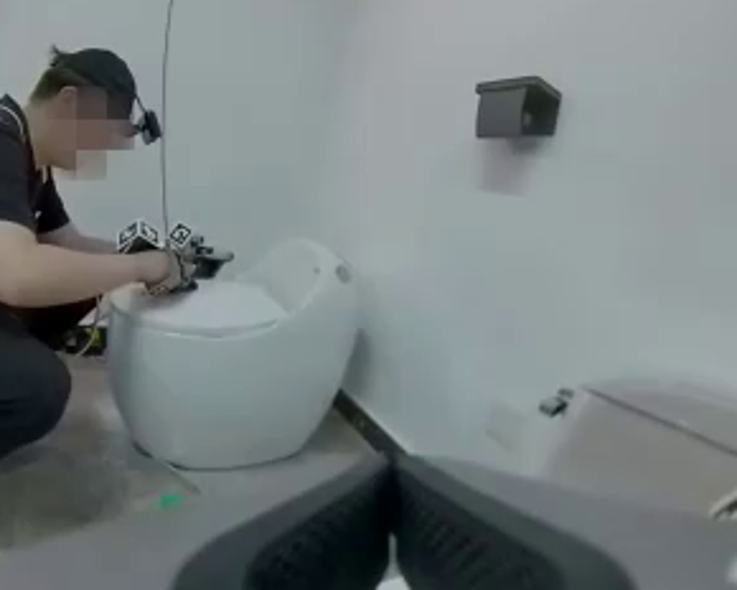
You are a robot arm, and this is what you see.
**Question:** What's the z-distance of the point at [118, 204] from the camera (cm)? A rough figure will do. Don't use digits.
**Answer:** One hundred thirty-three centimetres.

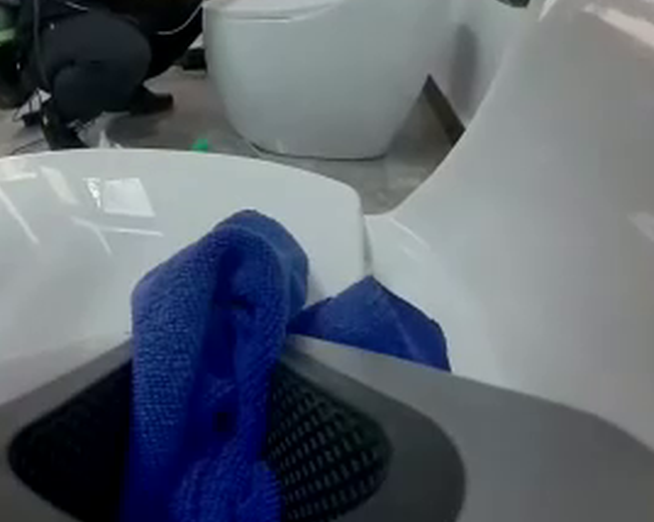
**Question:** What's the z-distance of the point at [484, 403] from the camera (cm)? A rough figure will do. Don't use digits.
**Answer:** Eight centimetres.

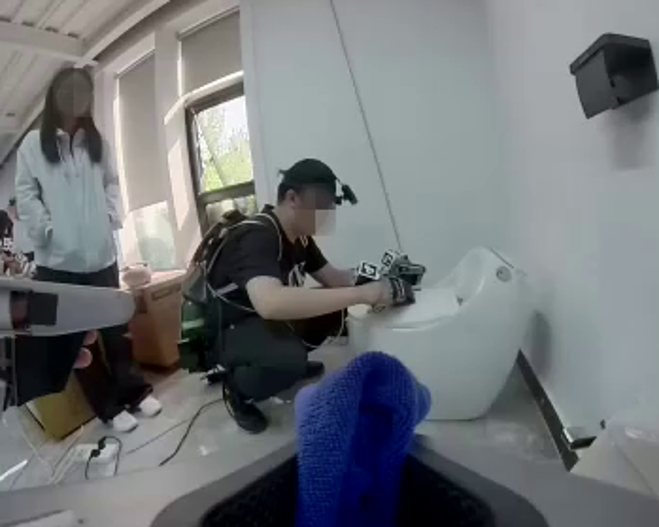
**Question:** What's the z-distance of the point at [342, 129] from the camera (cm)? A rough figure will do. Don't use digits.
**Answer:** One hundred sixty-seven centimetres.

